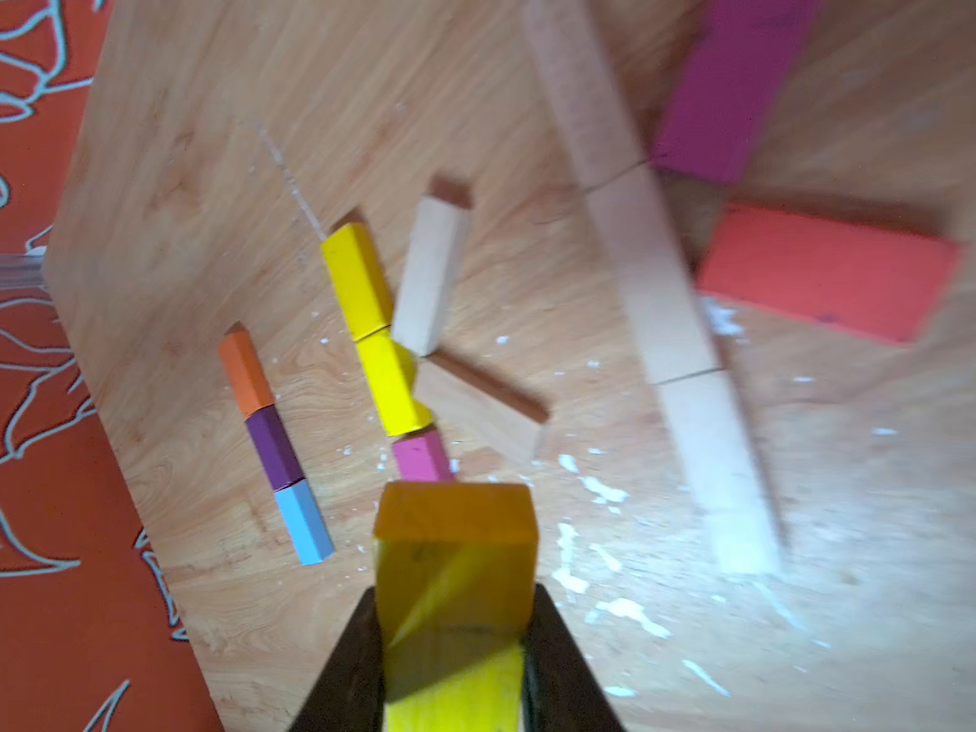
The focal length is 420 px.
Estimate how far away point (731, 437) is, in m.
0.157
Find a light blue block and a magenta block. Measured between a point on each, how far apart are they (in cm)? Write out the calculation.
Light blue block: at (295, 500), depth ≈ 33.6 cm
Magenta block: at (752, 43), depth ≈ 13.2 cm
Difference across the image ≈ 29.4 cm
Depth difference = 33.6 − 13.2 = 20.4 cm
Straight-line distance = √(difference across the image² + depth difference²) = √(29.4² + 20.4²) = 35.8 cm
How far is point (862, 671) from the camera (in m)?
0.161
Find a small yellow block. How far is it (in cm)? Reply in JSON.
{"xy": [388, 365], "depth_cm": 24.9}
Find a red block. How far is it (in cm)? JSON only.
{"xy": [856, 278], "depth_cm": 12.9}
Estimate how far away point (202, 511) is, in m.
0.477
